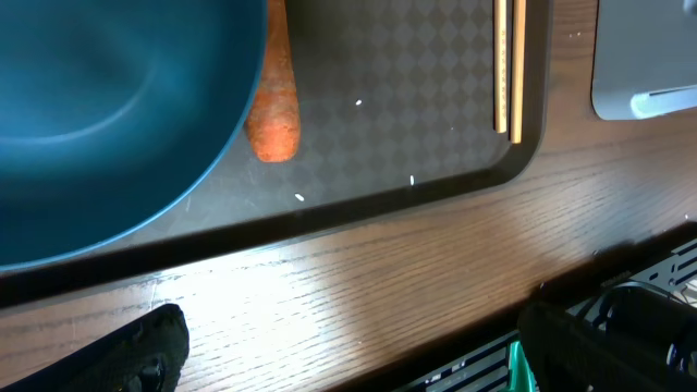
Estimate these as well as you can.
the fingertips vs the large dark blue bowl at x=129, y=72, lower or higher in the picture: lower
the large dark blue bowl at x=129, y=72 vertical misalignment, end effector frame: 5.2 cm up
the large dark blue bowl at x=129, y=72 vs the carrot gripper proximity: the carrot
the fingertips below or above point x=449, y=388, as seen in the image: above
